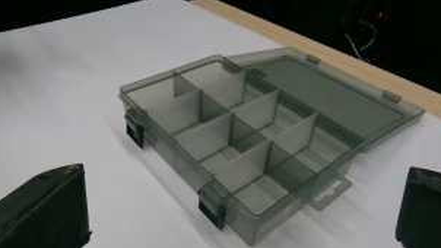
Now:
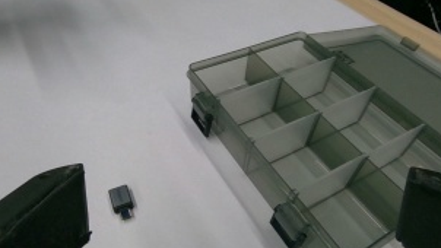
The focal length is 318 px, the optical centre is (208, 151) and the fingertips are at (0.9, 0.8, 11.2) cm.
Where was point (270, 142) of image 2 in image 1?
[191, 139]
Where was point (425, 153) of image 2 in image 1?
[328, 140]
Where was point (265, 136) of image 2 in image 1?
[186, 135]
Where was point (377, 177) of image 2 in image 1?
[291, 162]
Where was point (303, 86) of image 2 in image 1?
[222, 97]
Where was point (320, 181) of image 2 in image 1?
[233, 164]
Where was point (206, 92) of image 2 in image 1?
[136, 108]
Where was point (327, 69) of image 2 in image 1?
[242, 81]
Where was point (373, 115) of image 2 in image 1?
[284, 115]
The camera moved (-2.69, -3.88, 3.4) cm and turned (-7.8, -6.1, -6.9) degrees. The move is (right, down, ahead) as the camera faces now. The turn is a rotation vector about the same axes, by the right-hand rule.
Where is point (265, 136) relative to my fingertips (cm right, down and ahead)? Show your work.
In image 1: (186, 135)
Lens distortion: small
With the camera's turn undone = (186, 135) rotated by (7.8, 6.1, 6.9) degrees = (225, 91)
Disparity in y = 91 - 136 = -45 px
Pixels from centre = 91 - 151 = -60 px
Depth = (focal length * move down - pixels from centre * move ahead) / disparity = (318 * (-3.88) - (-60) * 3.4) / (-45) = (-1233.84 - (-204)) / (-45) = -1029.84 / (-45) = 22.9 cm
Right of the camera = (x - centre x) * depth / focal length = (265 - 208) * 22.9 / 318 = 4.1 cm
Down from the camera = (y - centre y) * depth / focal length = (136 - 151) * 22.9 / 318 = -1.1 cm
Offset = (right, down, depth) - fingertips = (4.1, -1.1, 22.9) - (0.9, 0.8, 11.2) = (3.2, -1.9, 11.7) cm
Would the fingertips close on that exact spot? no
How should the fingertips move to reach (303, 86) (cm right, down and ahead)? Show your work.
In image 1: (222, 97)
Lens distortion: small
With the camera's turn undone = (222, 97) rotated by (7.8, 6.1, 6.9) degrees = (267, 55)
Disparity in x = 267 - 303 = -36 px
Pixels from centre = 267 - 208 = 59 px
Depth = (focal length * move right - pixels from centre * move ahead) / disparity = (318 * (-2.69) - 59 * 3.4) / (-36) = (-855.42 - 200.6) / (-36) = -1056.02 / (-36) = 29.3 cm
Right of the camera = (x - centre x) * depth / focal length = (303 - 208) * 29.3 / 318 = 8.8 cm
Down from the camera = (y - centre y) * depth / focal length = (86 - 151) * 29.3 / 318 = -6.0 cm
Offset = (right, down, depth) - fingertips = (8.8, -6.0, 29.3) - (0.9, 0.8, 11.2) = (7.9, -6.8, 18.1) cm
Would the fingertips close on that exact spot? no
